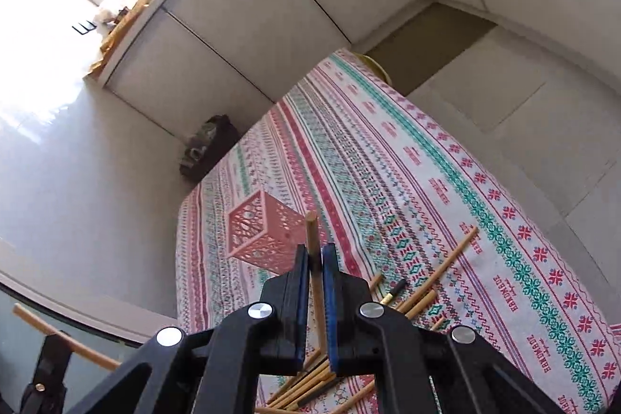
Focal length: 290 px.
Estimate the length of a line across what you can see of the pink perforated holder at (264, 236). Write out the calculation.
Physical size ≈ 9.2 cm
Edge pixels: (253, 264), (276, 199)
Apparent size = √((276 − 253)² + (264 − 199)²) = 69 px
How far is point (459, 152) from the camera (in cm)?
33.3
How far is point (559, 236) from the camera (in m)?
0.426
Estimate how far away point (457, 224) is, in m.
0.290
